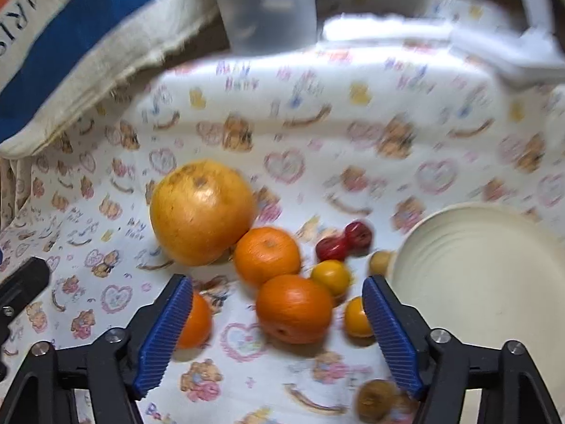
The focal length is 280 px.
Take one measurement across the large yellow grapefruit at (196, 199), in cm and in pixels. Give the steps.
Real size ≈ 7.4 cm
Edge pixels: (180, 167), (226, 255)
Size in pixels = √((226 − 180)² + (255 − 167)²) = 99 px
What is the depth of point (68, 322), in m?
0.200
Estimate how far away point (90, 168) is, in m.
0.317
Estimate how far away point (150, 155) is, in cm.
28.3
